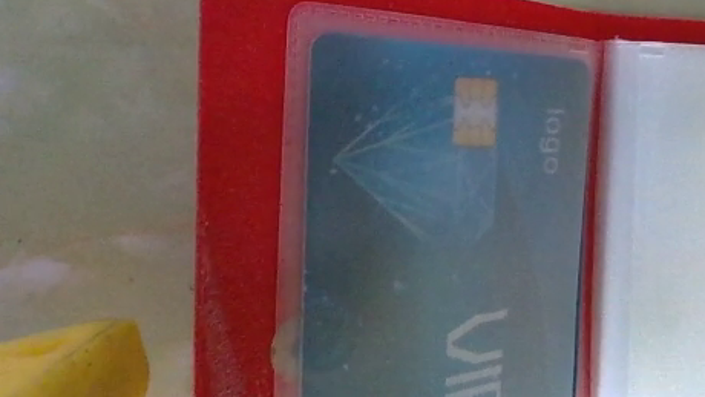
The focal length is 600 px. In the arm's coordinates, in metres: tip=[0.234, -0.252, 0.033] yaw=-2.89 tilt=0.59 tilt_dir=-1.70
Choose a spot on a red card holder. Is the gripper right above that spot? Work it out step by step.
Red card holder: at (244, 221)
Spot straight below the gripper: (439, 312)
Offset right in the image ≈ -0.030 m
Offset up in the image ≈ 0.016 m
Image right, in the arm's axes = (cos(yaw), sin(yaw)) = (cos(-2.89), sin(-2.89)) = (-0.969, -0.249)
Image up, in the arm's axes = (-sin(yaw), cos(yaw)) = (0.249, -0.969)
Move = offset right · image right + offset up · image up = -0.030 · (-0.969, -0.249) + 0.016 · (0.249, -0.969) = (0.033, -0.008) m
Goal = tip + move = (0.234, -0.252) + (0.033, -0.008) = (0.267, -0.260) m
Distance to move = √(0.033² + (-0.008)²) = 0.034 m
Lined up (within 0.02 m)? 0.034 ≥ 0.02, so no
